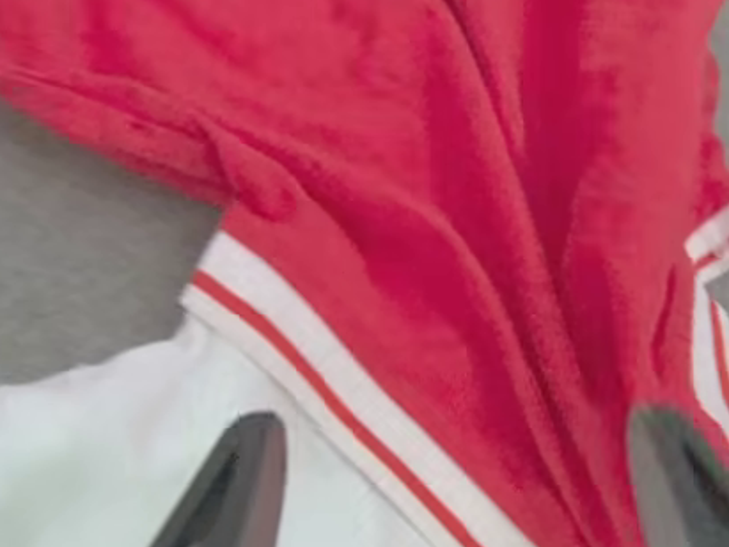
deeper object, the garment @ column 394, row 45 vs the point at column 343, row 464 = garment @ column 394, row 45
the point at column 676, row 324 range from camera (cm) = 21.2
estimated depth of the point at column 337, row 540 (cm) = 19.4
front-most of the point at column 180, row 238, the point at column 22, row 409 = point at column 22, row 409
viewer distance to the point at column 242, row 244 (cm) = 20.5
